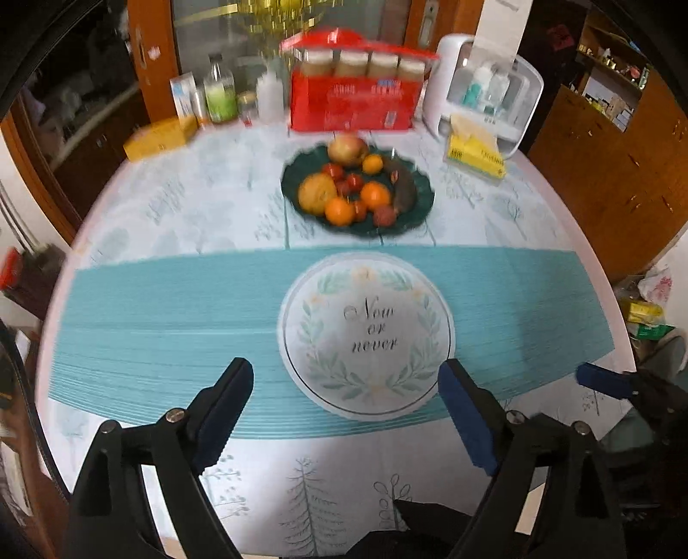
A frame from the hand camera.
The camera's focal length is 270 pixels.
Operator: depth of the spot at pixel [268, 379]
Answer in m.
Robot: 0.257 metres
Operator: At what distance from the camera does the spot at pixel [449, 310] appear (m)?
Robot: 0.314 metres
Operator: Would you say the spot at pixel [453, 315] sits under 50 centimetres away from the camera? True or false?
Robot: true
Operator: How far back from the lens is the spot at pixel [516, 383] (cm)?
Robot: 26.9 centimetres
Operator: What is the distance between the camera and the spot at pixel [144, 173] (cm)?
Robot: 42.3 centimetres
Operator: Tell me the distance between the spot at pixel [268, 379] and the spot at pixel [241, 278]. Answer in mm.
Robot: 130 millimetres
